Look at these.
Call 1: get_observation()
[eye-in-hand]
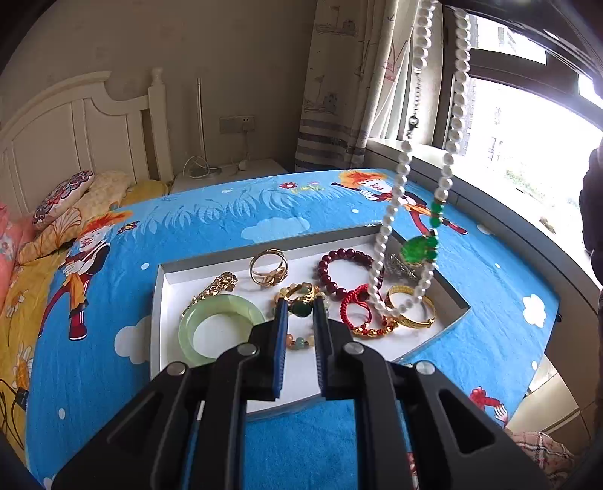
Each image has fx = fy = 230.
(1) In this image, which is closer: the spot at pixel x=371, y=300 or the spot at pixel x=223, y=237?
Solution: The spot at pixel x=371, y=300.
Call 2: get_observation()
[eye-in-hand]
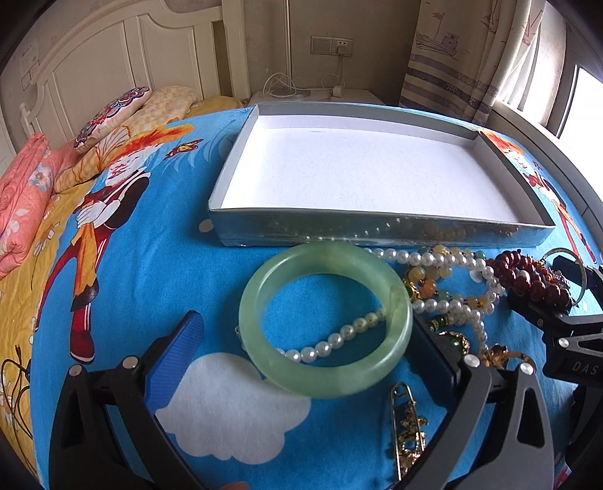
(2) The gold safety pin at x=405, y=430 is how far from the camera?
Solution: 7.5 centimetres.
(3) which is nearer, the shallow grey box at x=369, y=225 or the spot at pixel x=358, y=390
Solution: The spot at pixel x=358, y=390.
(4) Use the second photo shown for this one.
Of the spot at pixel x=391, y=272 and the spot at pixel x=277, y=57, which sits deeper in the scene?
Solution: The spot at pixel x=277, y=57.
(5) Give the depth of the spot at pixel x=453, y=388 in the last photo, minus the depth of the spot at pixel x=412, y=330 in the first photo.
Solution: -14.8 centimetres.
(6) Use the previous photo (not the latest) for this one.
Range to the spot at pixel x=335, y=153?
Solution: 88.1 centimetres.
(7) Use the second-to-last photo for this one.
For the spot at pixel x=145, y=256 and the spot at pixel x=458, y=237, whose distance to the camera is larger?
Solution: The spot at pixel x=458, y=237.
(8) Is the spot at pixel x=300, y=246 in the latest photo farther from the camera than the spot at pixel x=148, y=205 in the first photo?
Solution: No.
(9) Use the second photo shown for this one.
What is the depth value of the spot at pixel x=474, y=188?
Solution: 18.1 centimetres.
